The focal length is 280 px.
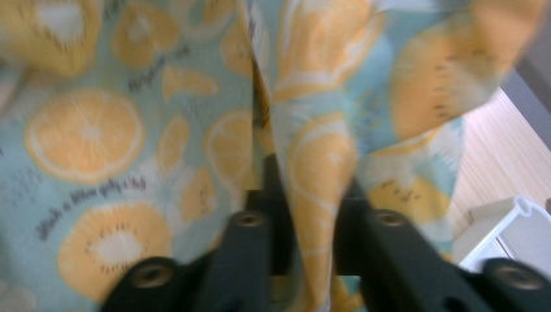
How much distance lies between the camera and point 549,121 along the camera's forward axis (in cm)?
33.1

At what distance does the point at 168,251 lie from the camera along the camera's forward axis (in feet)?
0.429

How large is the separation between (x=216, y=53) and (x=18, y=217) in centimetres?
11.6

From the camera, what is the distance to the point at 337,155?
0.077m

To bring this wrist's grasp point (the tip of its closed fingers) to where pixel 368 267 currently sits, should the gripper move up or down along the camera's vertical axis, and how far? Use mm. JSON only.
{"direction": "down", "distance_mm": 21}

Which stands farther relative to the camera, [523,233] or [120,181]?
[523,233]

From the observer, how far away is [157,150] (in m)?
0.155

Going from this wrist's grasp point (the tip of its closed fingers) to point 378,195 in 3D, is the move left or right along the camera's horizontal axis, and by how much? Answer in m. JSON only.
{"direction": "right", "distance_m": 0.029}

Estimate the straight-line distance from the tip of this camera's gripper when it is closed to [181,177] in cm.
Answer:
7.1

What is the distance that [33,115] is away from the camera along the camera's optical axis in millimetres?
132

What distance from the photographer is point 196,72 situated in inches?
6.41

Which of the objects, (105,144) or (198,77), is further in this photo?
(198,77)

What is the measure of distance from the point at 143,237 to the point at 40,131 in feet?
0.222

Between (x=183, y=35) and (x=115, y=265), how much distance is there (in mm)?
126

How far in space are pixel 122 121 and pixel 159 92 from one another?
0.085 feet

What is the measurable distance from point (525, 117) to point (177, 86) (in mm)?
398

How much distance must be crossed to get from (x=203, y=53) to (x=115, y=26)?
0.050 m

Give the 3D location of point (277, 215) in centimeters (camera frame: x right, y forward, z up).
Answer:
(0.1, 8.0, -1.7)

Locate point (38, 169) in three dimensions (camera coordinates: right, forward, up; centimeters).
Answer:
(-10.0, 11.9, -0.6)

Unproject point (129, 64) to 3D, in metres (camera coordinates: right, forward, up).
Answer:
(-0.084, 0.162, 0.053)

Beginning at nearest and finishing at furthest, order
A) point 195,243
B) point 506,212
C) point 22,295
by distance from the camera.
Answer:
point 22,295 → point 195,243 → point 506,212

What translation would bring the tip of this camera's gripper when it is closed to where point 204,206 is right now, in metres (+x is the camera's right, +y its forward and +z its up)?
(-0.045, 0.034, -0.019)

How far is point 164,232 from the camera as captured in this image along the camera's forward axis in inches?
5.33

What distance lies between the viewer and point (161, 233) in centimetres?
13.5

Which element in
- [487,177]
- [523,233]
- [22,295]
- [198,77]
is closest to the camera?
[22,295]

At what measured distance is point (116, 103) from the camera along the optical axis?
0.157 m

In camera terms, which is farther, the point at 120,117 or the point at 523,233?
the point at 523,233
